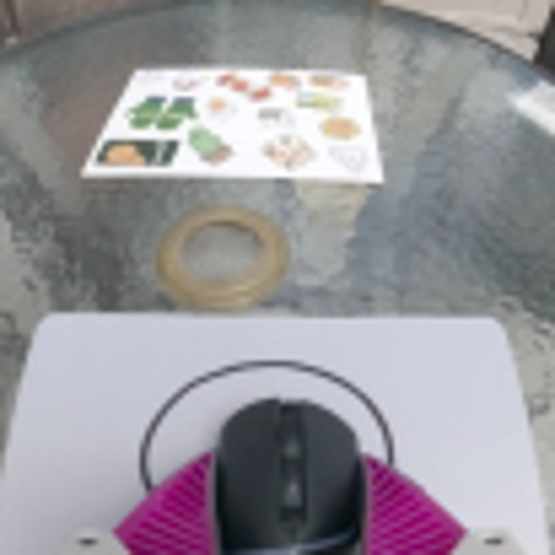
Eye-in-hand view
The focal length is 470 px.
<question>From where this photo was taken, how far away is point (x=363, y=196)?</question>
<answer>About 0.310 m</answer>
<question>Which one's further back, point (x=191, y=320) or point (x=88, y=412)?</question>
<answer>Point (x=191, y=320)</answer>
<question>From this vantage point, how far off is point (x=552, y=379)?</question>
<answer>About 0.228 m</answer>
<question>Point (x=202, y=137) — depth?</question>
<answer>About 0.348 m</answer>
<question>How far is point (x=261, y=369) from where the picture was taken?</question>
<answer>About 0.234 m</answer>
